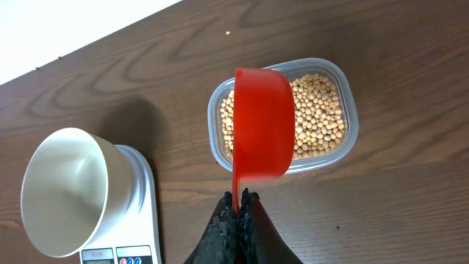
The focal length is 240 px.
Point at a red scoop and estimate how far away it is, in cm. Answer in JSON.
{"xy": [264, 106], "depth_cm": 9.8}
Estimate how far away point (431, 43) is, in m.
0.279
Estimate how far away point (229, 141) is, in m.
0.286
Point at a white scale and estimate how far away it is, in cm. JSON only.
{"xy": [127, 246], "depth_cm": 35.8}
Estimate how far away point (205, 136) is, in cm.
36.5
